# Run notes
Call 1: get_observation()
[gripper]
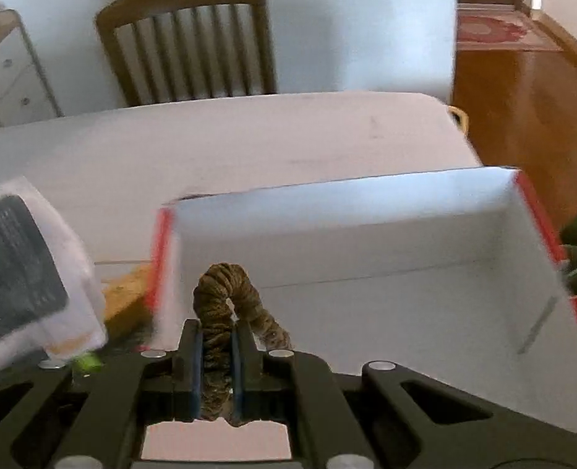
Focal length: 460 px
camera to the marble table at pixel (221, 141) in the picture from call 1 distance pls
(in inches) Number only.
21.7
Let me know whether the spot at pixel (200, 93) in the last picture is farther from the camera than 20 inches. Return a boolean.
True
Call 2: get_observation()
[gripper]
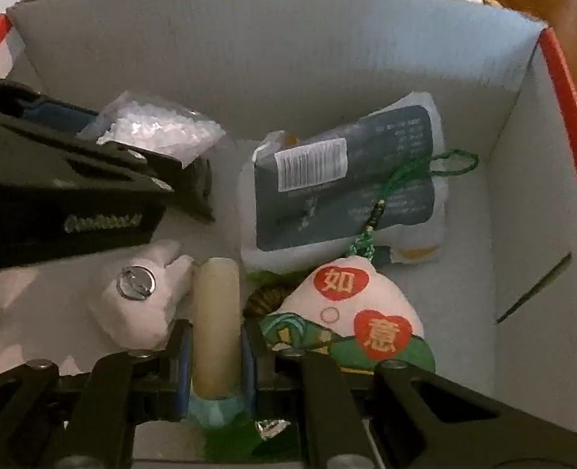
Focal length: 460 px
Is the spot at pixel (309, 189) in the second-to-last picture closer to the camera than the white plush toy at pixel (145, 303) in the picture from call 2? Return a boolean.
False
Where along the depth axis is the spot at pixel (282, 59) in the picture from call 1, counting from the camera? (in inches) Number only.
50.2
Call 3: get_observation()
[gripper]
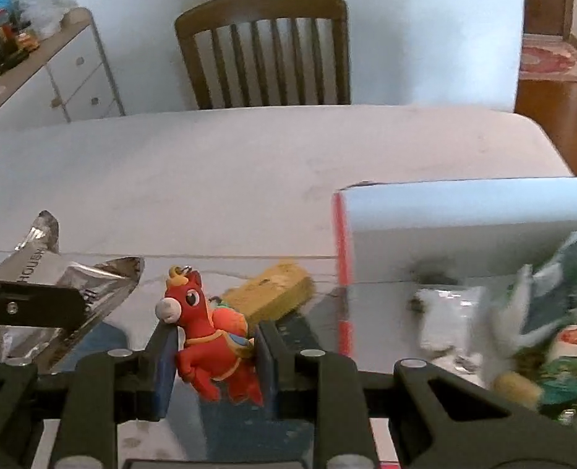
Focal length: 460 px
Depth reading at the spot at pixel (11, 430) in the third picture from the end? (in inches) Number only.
2.2
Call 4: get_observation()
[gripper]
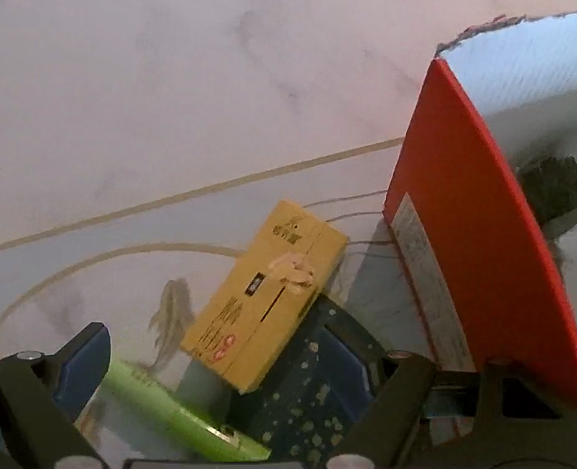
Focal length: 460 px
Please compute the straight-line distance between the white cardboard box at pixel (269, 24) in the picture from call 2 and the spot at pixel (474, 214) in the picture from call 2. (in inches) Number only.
6.2
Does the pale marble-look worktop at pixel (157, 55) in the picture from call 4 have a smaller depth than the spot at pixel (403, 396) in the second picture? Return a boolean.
False
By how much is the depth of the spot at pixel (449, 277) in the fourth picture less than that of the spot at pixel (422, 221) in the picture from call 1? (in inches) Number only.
9.0
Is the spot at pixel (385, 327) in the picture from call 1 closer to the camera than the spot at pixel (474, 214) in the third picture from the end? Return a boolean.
False
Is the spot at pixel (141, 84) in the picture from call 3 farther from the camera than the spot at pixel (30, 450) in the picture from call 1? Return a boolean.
True
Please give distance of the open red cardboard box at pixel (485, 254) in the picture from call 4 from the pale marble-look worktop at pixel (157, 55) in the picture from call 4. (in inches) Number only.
8.0
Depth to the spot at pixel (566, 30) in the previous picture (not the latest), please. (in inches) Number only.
99.1
